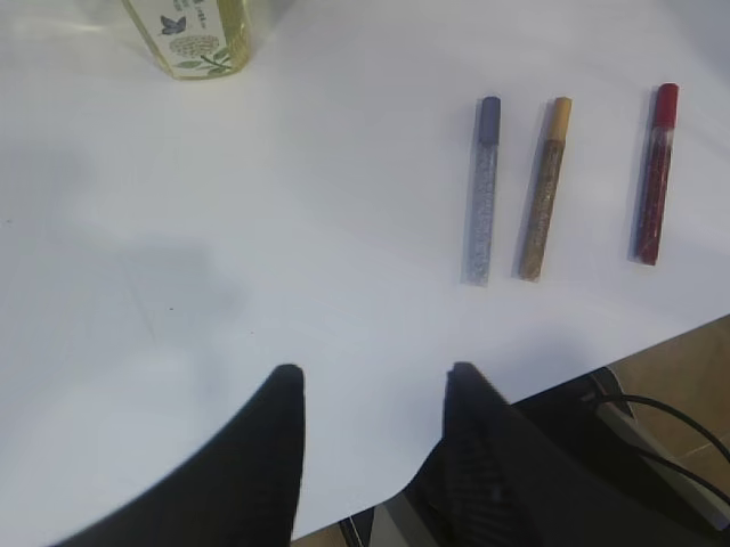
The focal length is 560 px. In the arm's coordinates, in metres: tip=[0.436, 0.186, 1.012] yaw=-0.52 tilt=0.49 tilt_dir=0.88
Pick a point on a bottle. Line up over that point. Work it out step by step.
Bottle: pixel (195, 34)
Going straight down, the gripper lands at: (336, 345)
Gap right in the picture ~ -0.085 m
Gap up in the picture ~ 0.178 m
Picture right, in the arm's axes = (cos(yaw), sin(yaw)) = (cos(-0.52), sin(-0.52)) = (0.868, -0.497)
Picture up, in the arm's axes = (-sin(yaw), cos(yaw)) = (0.497, 0.868)
Move = gap right * picture right + gap up * picture up = -0.085 * (0.868, -0.497) + 0.178 * (0.497, 0.868) = (0.015, 0.197) m
Target = tip + move = (0.436, 0.186) + (0.015, 0.197) = (0.451, 0.383) m
Length of the move = sqrt(0.015**2 + 0.197**2) = 0.198 m
Lined up before moving (within 0.02 m)? 0.198 >= 0.02, so no
